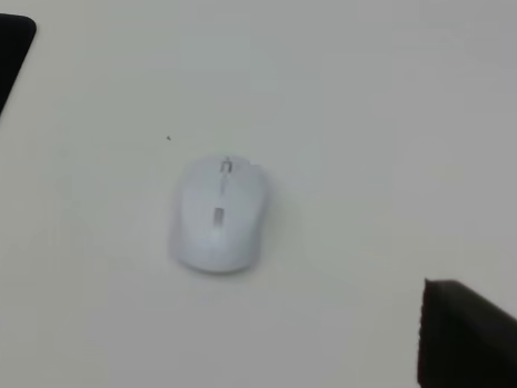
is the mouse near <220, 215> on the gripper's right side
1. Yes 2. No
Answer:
1
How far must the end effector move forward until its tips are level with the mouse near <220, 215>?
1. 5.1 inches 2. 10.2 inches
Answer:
2
